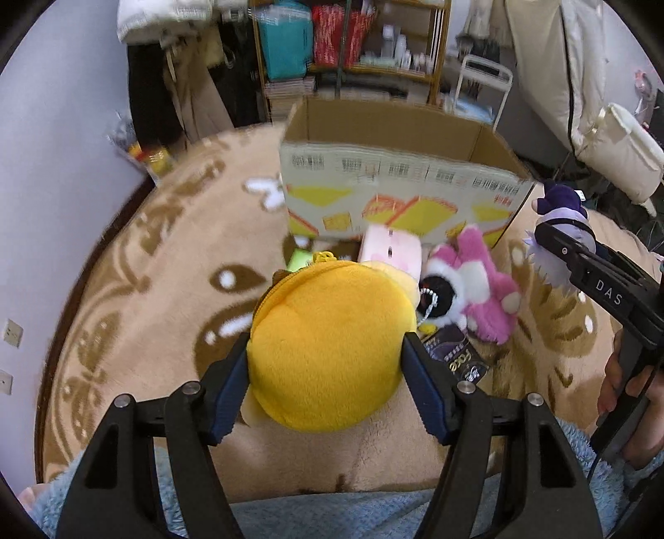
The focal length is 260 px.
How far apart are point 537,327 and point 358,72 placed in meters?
1.007

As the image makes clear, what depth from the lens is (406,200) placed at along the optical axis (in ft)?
0.715

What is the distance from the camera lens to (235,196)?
0.322m

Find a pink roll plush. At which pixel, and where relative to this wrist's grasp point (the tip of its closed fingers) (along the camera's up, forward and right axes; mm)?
[389, 248], offset (53, 79, 52)

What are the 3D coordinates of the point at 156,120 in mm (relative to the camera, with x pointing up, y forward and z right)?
(552, 664, -633)

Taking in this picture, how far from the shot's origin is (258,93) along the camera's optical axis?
2.734 feet

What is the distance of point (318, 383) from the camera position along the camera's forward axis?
97mm

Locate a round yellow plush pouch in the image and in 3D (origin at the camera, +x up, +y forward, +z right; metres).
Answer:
(332, 340), at (-0.028, 0.101, 0.002)

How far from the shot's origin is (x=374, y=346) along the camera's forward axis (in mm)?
101

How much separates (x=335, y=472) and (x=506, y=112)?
1.527m

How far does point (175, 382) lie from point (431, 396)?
0.231m

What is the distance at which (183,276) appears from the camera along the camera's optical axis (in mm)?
256

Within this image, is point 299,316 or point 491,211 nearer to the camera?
point 299,316

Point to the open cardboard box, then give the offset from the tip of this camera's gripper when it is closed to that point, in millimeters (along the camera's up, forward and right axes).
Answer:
[398,186], offset (107, 75, 60)

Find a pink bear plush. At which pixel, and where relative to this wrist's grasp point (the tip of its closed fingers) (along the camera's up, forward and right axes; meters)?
(477, 286), offset (0.020, 0.067, 0.131)

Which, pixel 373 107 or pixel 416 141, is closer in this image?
pixel 373 107

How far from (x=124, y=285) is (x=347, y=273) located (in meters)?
0.319

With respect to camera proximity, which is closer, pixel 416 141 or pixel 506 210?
pixel 506 210

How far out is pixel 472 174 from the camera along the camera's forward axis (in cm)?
18.3

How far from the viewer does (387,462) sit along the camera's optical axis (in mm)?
166

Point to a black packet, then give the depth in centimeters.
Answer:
[455, 357], 19.7 centimeters

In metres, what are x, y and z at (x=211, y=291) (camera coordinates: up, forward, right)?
(-0.022, 0.246, -0.121)
